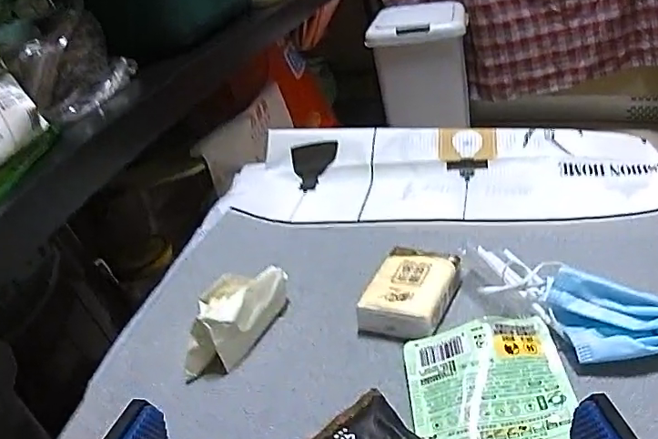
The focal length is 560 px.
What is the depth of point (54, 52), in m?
0.41
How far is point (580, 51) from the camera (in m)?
1.12
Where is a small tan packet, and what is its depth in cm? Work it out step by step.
Position in the image: (408, 291)
Edges: (366, 286), (450, 302)
Size in pixels = sqrt((450 - 366)^2 + (302 - 286)^2) = 86 px
Physical size: about 5.9 cm
Depth = focal length * physical size / size in pixels = 560 * 5.9 / 86 = 38.4 cm
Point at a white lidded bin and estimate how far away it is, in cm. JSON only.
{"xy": [421, 64], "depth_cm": 103.3}
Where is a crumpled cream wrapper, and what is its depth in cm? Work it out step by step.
Position in the image: (234, 323)
Edges: (185, 373), (271, 266)
Size in pixels = sqrt((271 - 185)^2 + (373 - 266)^2) = 137 px
Physical size: about 9.9 cm
Depth = focal length * physical size / size in pixels = 560 * 9.9 / 137 = 40.5 cm
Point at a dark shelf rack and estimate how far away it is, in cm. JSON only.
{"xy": [109, 130], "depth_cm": 41.4}
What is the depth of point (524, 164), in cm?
51.9
